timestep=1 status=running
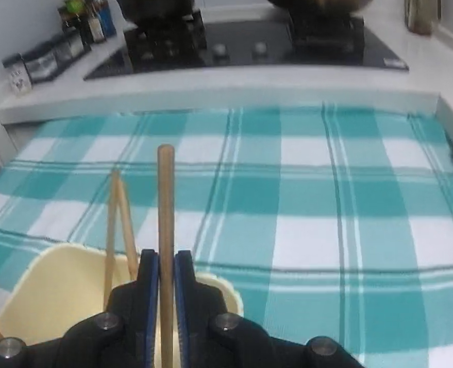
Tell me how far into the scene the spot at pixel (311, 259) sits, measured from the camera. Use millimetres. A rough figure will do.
342
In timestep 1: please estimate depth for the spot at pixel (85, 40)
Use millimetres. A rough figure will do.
907
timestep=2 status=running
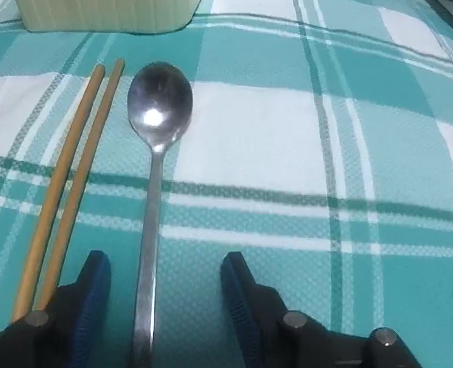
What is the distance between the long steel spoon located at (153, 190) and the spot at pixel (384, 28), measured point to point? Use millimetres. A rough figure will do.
280
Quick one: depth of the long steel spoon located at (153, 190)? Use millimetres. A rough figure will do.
145
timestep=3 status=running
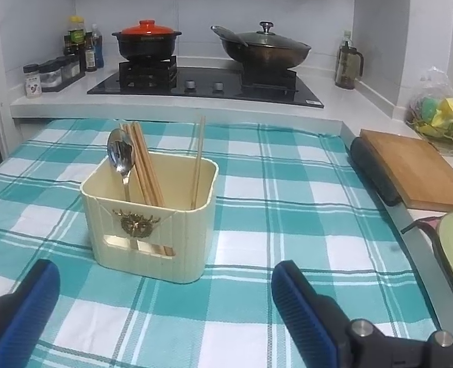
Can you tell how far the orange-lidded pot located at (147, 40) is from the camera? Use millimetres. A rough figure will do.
968
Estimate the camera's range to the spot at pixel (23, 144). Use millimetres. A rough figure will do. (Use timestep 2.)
151
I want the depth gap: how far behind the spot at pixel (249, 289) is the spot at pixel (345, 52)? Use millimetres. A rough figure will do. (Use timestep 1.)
324
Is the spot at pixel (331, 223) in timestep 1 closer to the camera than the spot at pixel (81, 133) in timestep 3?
Yep
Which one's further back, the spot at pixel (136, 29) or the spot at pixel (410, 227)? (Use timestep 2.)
spot at pixel (136, 29)
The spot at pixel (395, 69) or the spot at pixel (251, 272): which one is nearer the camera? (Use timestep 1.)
spot at pixel (251, 272)
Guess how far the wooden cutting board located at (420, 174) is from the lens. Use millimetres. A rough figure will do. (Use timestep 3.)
563
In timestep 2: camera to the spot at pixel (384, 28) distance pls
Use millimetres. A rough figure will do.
263
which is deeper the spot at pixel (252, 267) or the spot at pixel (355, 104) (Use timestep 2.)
spot at pixel (355, 104)
